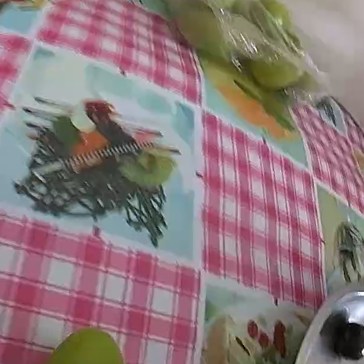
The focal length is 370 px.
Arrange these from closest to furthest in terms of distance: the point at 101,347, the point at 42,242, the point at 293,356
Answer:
the point at 101,347 → the point at 42,242 → the point at 293,356

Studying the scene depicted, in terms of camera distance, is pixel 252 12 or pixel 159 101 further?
pixel 252 12

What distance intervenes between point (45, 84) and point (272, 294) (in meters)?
0.182

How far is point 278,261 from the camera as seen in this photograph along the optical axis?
0.767 feet

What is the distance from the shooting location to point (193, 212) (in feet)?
0.681

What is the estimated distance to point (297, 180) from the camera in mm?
294

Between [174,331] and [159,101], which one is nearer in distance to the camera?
[174,331]

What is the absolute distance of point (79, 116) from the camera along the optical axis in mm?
196

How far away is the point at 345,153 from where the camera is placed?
1.333 feet

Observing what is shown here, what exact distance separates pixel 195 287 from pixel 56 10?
21.5 centimetres

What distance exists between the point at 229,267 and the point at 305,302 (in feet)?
0.242

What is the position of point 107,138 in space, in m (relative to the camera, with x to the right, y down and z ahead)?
(-0.040, -0.025, 0.199)

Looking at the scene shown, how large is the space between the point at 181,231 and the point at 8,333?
105 mm

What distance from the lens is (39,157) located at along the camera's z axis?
169 millimetres

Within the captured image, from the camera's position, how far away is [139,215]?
185 millimetres

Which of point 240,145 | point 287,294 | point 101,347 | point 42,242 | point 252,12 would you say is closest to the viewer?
point 101,347

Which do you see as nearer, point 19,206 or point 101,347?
point 101,347

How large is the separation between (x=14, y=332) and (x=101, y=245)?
0.189ft

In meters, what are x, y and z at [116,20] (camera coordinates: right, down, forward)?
(-0.042, -0.133, 0.274)

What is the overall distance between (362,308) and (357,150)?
0.265 meters

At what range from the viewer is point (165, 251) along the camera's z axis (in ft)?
0.600

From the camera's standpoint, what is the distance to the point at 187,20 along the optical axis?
29.4 cm

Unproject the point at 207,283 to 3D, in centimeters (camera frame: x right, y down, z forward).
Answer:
(1.4, 5.2, 18.8)
